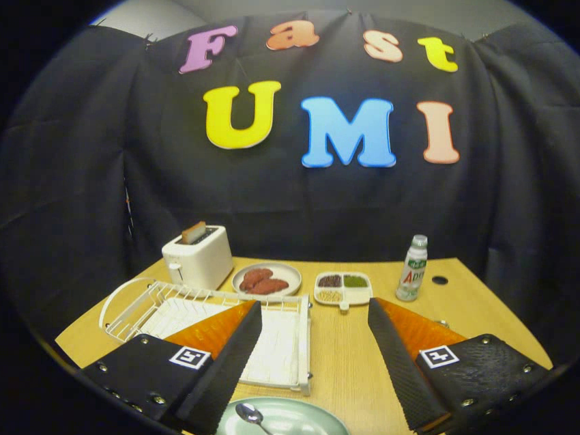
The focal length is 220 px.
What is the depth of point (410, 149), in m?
0.80
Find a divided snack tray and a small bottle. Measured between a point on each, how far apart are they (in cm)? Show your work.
Divided snack tray: at (355, 295), depth ≈ 54.8 cm
Small bottle: at (415, 259), depth ≈ 48.0 cm
Gap across the image ≈ 17.7 cm
Depth gap = 54.8 − 48.0 = 6.8 cm
Straight-line distance = √(gap across the image² + depth gap²) = √(17.7² + 6.8²) = 19.0 cm
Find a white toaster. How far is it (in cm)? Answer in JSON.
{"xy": [200, 264], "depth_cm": 48.9}
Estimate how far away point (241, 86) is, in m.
0.72
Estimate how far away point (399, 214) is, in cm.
85.8
